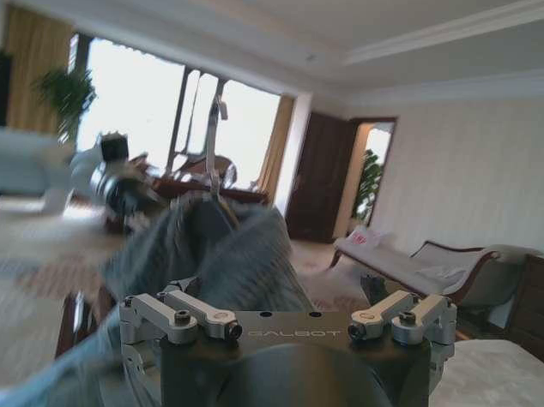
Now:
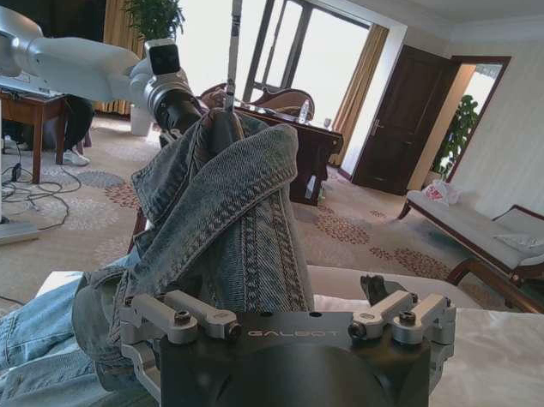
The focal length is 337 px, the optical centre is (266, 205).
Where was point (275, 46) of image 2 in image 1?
[193, 116]
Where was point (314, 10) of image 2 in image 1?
[229, 81]
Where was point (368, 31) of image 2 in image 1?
[279, 99]
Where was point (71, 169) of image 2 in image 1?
out of view
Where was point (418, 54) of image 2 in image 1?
[323, 118]
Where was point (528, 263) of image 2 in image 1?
[447, 292]
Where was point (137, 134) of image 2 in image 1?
[51, 214]
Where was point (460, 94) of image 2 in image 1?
[362, 149]
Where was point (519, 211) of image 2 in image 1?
[431, 245]
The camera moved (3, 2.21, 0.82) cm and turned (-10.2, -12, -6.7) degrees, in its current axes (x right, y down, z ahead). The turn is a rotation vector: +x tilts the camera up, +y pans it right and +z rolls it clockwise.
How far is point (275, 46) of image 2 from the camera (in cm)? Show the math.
Match in image 1: (193, 116)
Lens distortion: small
With the camera's turn undone = (193, 116) rotated by (10.2, 12, 6.7) degrees = (277, 46)
Parallax in x = 277 - 275 = 2 px, too small to triangulate
Depth by eye ≈ 499.1 cm
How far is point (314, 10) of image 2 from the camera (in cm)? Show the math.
Match in image 1: (229, 81)
Lens distortion: small
With the camera's turn undone = (229, 81) rotated by (10.2, 12, 6.7) degrees = (320, 7)
Parallax in x = 320 - 314 = 6 px, too small to triangulate
Depth by eye ≈ 484.9 cm
